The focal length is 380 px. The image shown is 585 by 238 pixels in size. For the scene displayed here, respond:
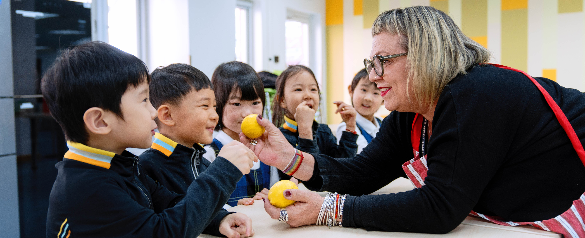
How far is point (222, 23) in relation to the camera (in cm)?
457

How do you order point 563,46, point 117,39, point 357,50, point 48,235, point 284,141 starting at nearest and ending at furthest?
1. point 48,235
2. point 284,141
3. point 117,39
4. point 563,46
5. point 357,50

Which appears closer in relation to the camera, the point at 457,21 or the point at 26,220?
the point at 26,220

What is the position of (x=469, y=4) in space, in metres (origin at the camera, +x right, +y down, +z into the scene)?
(2.75, -1.77, 5.87)

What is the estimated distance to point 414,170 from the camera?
4.04 ft

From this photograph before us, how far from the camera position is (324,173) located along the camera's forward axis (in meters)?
1.32

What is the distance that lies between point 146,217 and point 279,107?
5.77 ft

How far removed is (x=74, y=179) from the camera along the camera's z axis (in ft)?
2.60

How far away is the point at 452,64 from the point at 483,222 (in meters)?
0.47

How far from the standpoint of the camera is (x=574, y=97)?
3.64 ft

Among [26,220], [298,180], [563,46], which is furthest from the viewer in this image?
[563,46]

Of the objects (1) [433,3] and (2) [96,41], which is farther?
(1) [433,3]

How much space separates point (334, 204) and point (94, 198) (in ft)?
2.01

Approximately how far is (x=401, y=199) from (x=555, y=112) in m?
0.47

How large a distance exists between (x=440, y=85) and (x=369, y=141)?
190 cm

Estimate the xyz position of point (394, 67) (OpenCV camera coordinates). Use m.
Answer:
(0.33, -0.17, 1.21)

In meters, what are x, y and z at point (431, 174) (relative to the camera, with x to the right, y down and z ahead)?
(0.38, 0.15, 1.02)

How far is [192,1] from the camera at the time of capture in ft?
13.6

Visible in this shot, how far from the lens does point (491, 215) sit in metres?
1.10

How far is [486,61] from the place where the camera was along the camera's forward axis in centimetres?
121

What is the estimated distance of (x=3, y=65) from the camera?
2438 mm

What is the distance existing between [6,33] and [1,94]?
1.30ft
